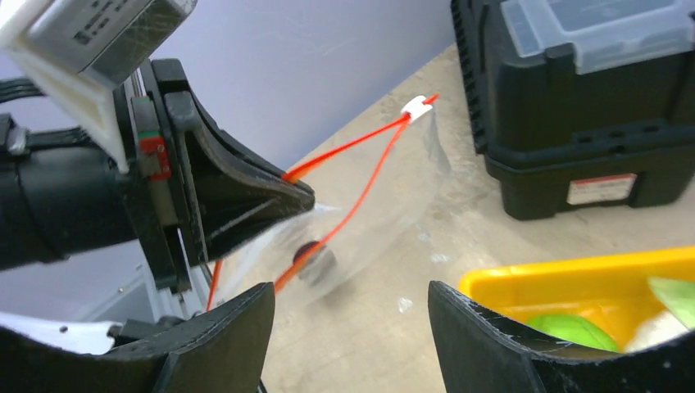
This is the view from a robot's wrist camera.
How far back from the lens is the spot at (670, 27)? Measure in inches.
9.6 in
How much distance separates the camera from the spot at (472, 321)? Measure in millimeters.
93 mm
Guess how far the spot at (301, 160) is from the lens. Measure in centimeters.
64.0 cm
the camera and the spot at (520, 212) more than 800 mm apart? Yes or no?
no
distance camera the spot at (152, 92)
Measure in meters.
0.142 m
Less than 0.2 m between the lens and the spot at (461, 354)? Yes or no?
yes
